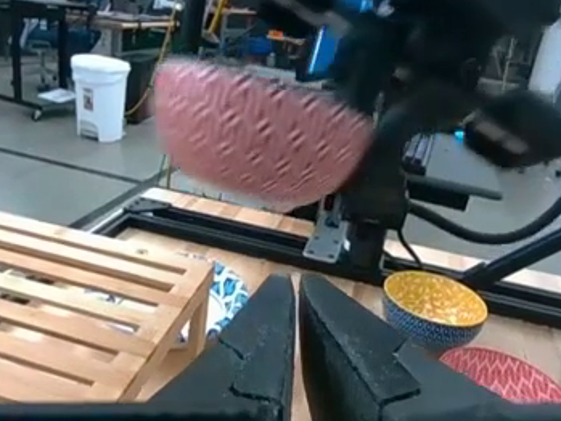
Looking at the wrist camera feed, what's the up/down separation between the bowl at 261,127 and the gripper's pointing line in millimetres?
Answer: 7 millimetres up.
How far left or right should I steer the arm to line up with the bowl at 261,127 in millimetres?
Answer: 5 millimetres left.
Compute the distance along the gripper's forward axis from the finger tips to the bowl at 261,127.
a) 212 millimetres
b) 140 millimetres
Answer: b
